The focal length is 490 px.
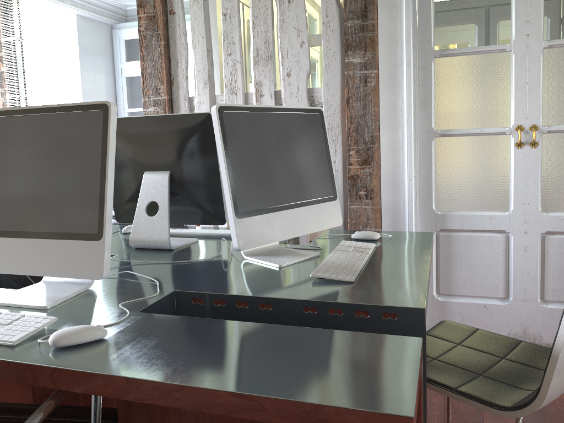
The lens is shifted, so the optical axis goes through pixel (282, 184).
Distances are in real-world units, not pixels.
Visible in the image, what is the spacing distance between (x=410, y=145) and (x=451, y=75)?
42 cm

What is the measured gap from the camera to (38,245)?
1.18 m

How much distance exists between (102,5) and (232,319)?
6.30 m

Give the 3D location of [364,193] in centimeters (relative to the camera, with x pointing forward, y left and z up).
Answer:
(267, -45, -5)

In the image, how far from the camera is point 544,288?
97.8 inches

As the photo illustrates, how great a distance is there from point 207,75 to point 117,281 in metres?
1.83

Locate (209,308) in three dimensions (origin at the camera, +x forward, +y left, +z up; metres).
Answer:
(1.24, 0.18, -0.31)

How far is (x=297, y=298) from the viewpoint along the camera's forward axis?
1.16m

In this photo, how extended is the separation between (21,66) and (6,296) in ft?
8.98

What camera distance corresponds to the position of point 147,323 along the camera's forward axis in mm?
1036

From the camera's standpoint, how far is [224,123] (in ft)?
4.51

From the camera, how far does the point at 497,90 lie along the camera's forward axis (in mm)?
2462

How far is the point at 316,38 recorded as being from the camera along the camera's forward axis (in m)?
5.05

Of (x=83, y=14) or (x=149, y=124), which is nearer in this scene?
(x=149, y=124)

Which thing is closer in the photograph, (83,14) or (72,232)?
(72,232)

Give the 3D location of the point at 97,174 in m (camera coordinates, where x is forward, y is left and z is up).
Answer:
(1.14, 0.43, 0.02)

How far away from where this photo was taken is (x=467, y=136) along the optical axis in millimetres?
2528

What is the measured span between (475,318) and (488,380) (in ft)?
4.60

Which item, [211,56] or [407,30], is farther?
[211,56]

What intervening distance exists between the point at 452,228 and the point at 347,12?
1.28m

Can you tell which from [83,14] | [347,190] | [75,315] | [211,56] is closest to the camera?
[75,315]

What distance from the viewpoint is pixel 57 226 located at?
1163 millimetres

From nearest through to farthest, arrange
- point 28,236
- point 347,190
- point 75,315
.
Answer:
point 75,315
point 28,236
point 347,190
